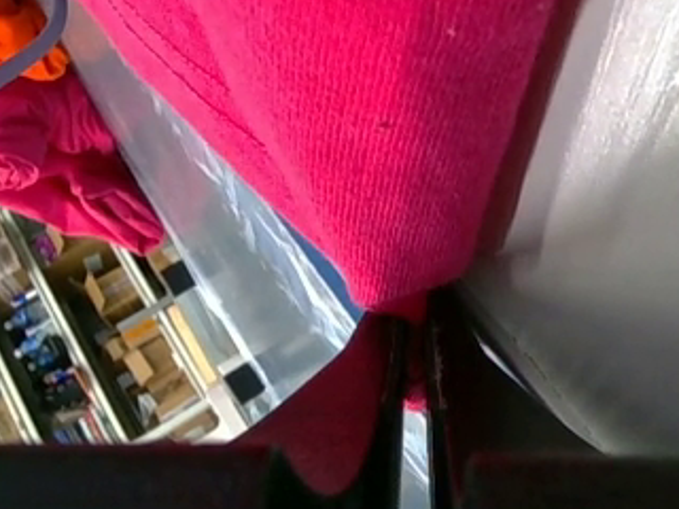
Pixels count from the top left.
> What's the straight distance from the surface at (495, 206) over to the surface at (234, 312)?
0.452 meters
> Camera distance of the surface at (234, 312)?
0.549 meters
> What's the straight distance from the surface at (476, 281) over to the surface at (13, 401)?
4.027 meters
